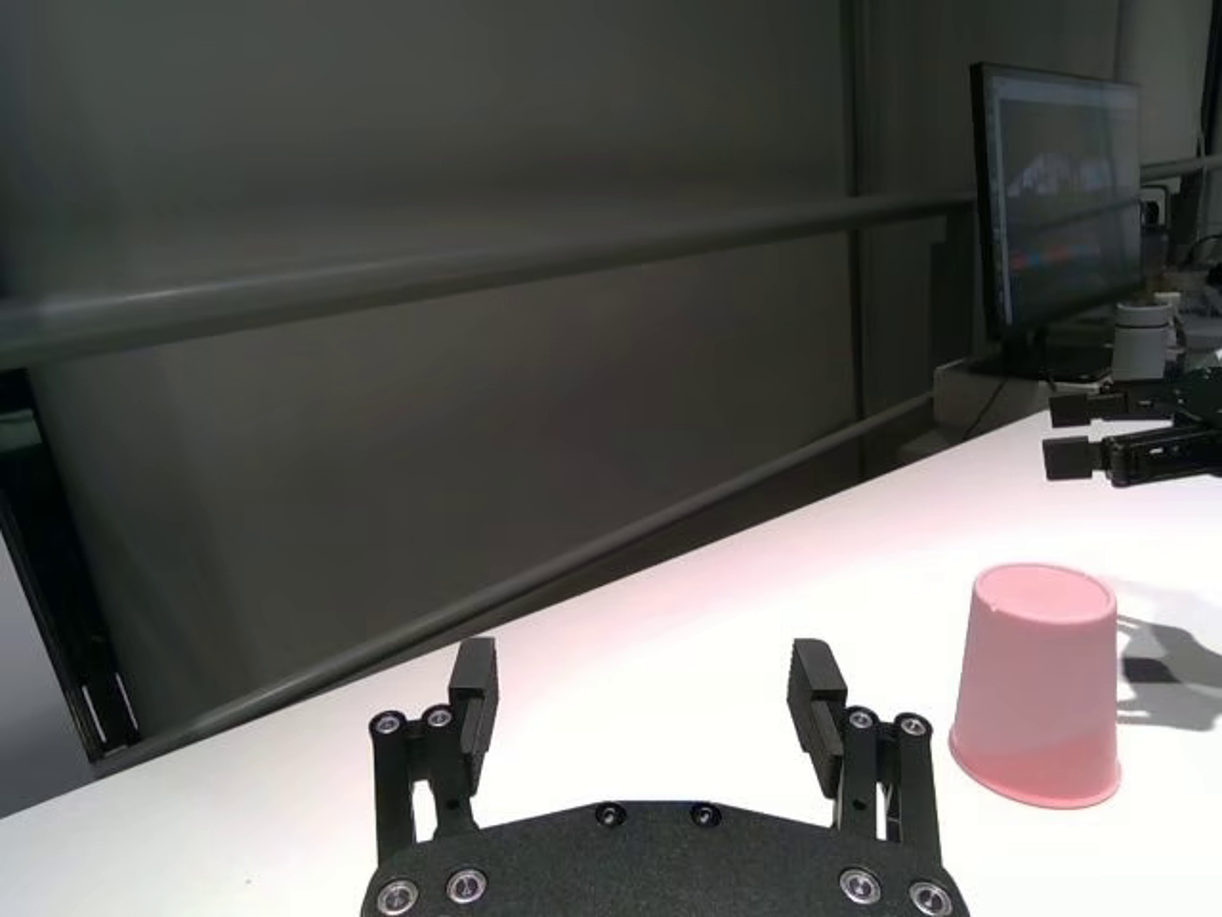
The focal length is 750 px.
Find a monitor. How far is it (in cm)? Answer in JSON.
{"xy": [1058, 170], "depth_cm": 113.9}
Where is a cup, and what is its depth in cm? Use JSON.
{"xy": [1033, 734], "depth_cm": 30.0}
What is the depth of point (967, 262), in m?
1.368
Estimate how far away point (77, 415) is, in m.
0.719
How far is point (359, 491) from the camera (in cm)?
89.7
